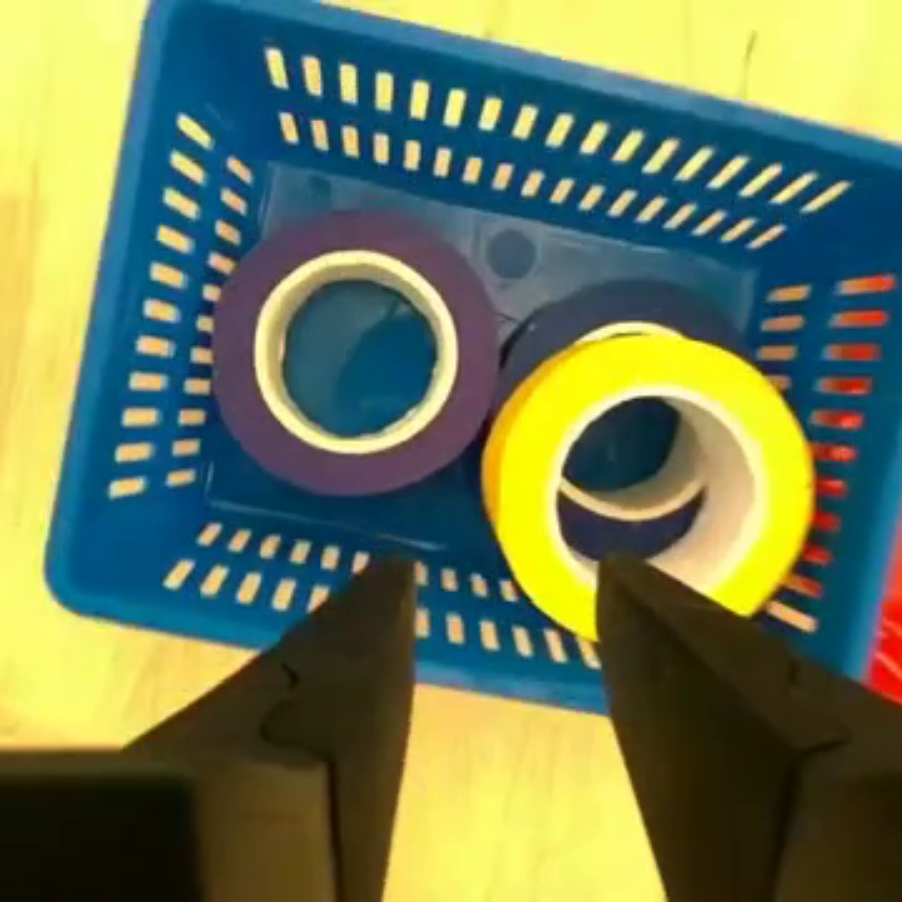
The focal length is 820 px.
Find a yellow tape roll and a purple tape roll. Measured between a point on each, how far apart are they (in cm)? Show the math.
Yellow tape roll: at (732, 554), depth ≈ 15.5 cm
Purple tape roll: at (354, 246), depth ≈ 17.0 cm
Offset across the image ≈ 9.7 cm
Depth offset = 17.0 - 15.5 = 1.5 cm
Straight-line distance = √(offset across the image² + depth offset²) = √(9.7² + 1.5²) = 9.8 cm
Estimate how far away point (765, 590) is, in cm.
15.8
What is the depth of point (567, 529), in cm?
18.2
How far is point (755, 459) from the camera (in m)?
0.154
